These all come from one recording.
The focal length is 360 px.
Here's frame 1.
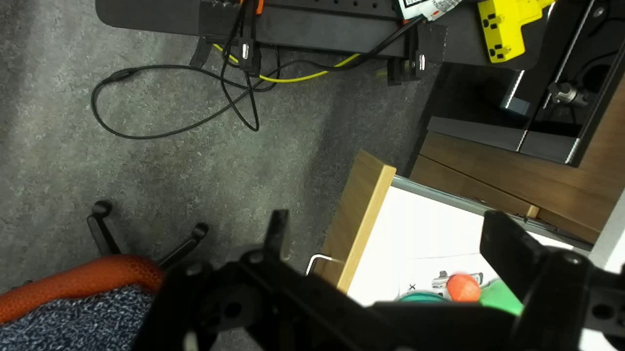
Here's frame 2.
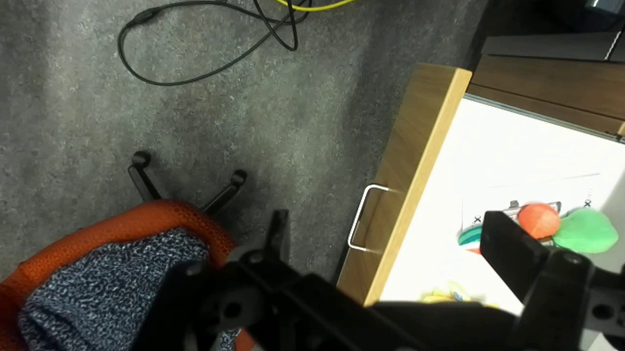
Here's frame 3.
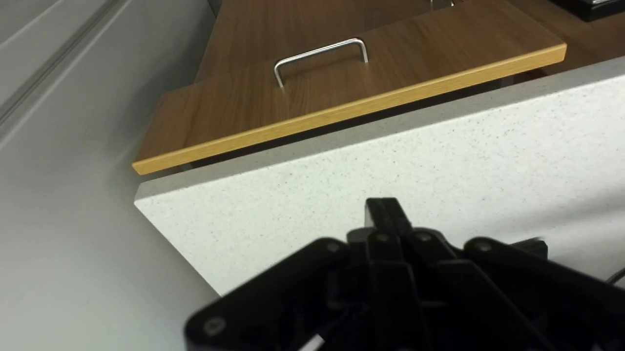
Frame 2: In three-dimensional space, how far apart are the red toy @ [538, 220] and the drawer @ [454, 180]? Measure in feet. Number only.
0.4
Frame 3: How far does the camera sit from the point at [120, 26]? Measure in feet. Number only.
1.9
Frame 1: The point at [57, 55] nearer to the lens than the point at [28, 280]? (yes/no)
yes
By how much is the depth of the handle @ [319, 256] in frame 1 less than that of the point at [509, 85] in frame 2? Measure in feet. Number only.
1.0
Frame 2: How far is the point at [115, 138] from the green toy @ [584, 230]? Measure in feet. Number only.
4.5
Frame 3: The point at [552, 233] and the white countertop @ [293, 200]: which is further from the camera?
point at [552, 233]
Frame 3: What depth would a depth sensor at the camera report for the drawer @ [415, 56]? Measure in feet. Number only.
1.3
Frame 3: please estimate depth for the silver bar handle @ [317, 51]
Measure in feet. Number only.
1.4
